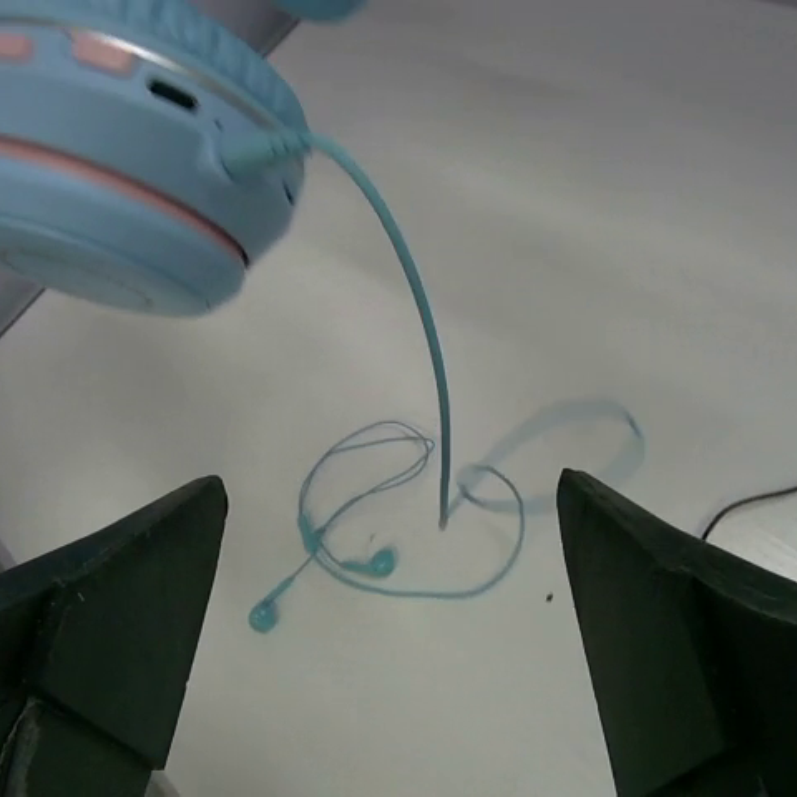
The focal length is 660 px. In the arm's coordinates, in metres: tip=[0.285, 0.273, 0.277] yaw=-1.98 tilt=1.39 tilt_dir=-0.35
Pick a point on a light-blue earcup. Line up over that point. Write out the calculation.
Light-blue earcup: at (80, 185)
Spot straight below the gripper: (543, 652)
Gap right in the picture: about -0.057 m
Gap up in the picture: about 0.061 m
Picture right, in the arm's axes = (cos(yaw), sin(yaw)) = (cos(-1.98), sin(-1.98)) = (-0.398, -0.917)
Picture up, in the arm's axes = (-sin(yaw), cos(yaw)) = (0.917, -0.398)
Move = gap right * picture right + gap up * picture up = -0.057 * (-0.398, -0.917) + 0.061 * (0.917, -0.398) = (0.079, 0.028) m
New position = tip + move = (0.285, 0.273) + (0.079, 0.028) = (0.364, 0.301) m
Distance to move = sqrt(0.079^2 + 0.028^2) = 0.084 m
Lined up already (within 0.02 m)? 0.084 >= 0.02, so no
